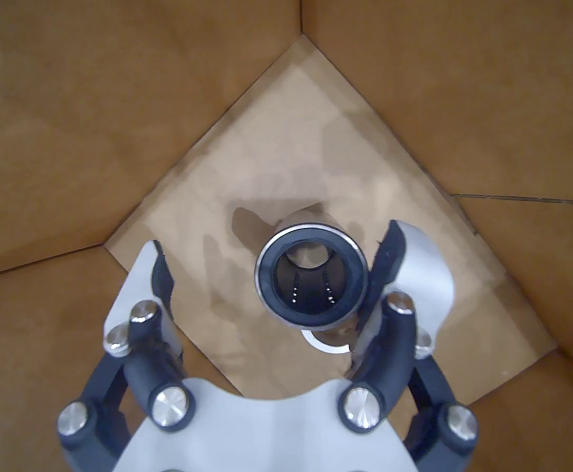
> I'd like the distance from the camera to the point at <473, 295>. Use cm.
17.7 cm.
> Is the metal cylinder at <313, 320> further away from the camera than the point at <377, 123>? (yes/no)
No.
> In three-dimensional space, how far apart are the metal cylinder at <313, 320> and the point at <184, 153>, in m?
0.143 m.
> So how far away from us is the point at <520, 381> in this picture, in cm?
18.1 cm.
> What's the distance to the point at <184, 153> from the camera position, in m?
0.176 m.
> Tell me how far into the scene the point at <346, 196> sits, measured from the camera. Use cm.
17.3 cm.
